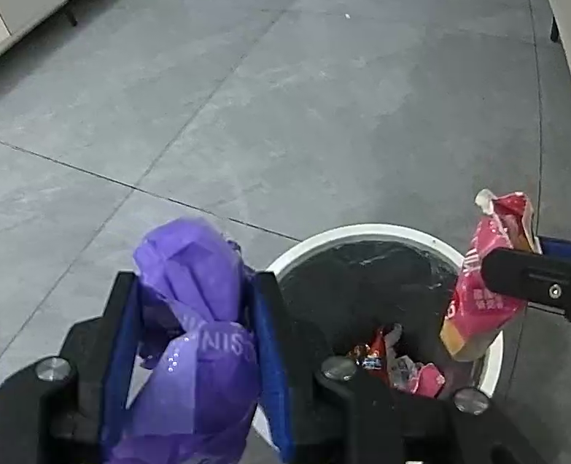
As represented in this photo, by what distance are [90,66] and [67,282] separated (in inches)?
33.47

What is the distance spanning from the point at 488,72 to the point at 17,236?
3.938ft

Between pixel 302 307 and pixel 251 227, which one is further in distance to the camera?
pixel 251 227

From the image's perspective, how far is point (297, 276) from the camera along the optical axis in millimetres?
464

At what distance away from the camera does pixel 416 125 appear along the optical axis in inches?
36.30

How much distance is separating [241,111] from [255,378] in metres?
0.982

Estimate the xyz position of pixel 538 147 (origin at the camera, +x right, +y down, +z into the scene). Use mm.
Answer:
(547, -154, 834)

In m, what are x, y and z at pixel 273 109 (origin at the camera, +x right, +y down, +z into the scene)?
(-0.024, -0.285, 1.018)

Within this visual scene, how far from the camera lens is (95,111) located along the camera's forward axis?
1.126 m

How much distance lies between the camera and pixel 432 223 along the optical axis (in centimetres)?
77.0

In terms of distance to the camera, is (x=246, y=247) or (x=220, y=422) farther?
(x=246, y=247)

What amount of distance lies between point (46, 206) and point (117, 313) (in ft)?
3.173

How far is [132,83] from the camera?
46.65 inches

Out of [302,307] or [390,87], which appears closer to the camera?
[302,307]

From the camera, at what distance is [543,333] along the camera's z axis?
24.18 inches

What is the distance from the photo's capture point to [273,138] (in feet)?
3.136

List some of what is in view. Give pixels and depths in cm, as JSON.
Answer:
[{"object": "purple wrapper", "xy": [184, 376], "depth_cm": 9.8}]

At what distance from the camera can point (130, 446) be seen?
0.318 feet
